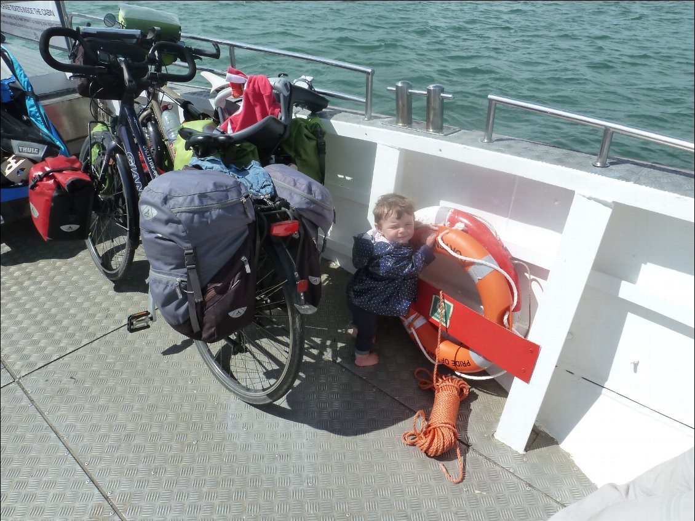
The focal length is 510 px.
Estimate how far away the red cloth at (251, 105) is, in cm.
235.0
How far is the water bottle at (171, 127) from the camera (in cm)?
253.9
